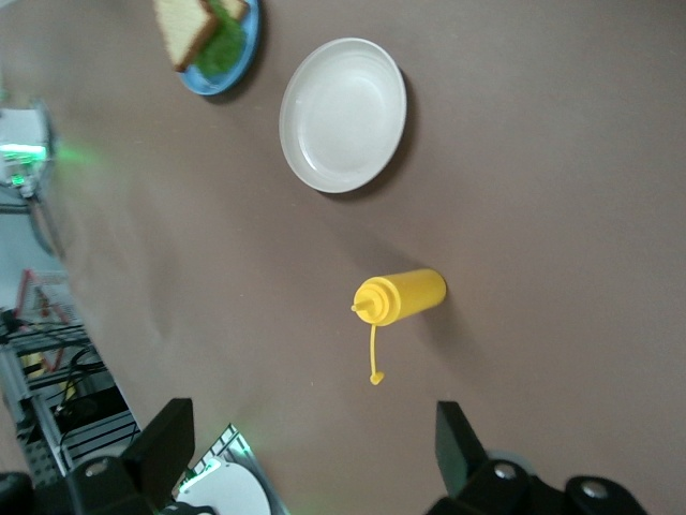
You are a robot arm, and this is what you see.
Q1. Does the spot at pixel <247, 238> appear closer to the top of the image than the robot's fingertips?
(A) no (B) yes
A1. B

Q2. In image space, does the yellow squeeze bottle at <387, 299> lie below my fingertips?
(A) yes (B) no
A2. B

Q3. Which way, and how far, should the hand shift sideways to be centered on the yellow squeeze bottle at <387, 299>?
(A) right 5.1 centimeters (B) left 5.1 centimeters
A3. A

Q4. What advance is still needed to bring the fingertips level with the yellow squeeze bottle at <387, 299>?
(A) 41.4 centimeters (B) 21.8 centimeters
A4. B

